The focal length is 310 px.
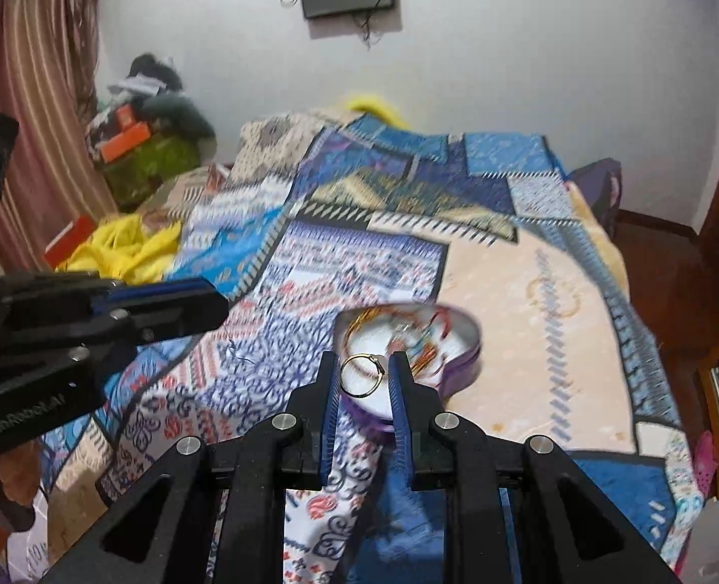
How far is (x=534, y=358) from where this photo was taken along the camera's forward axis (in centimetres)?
19.6

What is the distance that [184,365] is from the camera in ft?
0.682

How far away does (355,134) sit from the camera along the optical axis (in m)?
0.656

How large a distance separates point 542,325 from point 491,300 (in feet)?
0.167

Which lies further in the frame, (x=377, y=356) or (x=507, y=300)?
(x=507, y=300)

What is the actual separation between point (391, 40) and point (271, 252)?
1.252 m

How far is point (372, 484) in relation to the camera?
15.1cm

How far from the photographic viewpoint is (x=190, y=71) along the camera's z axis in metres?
1.215

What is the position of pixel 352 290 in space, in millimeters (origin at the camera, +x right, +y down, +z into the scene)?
(-6, -1, 275)

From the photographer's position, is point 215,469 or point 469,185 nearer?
point 215,469

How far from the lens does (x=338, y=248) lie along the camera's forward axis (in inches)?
12.14

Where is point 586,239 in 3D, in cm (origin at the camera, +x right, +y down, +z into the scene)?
(37.0, -8.4, 40.5)

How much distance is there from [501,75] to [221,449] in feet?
4.837

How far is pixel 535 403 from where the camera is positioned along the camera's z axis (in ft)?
0.552

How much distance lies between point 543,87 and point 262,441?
1.519 metres

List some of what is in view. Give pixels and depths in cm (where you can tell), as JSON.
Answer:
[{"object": "gold ring", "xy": [362, 374]}, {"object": "purple heart-shaped tin", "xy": [462, 363], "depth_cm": 17.8}]

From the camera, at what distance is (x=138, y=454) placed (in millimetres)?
142

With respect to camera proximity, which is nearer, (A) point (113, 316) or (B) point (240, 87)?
(A) point (113, 316)
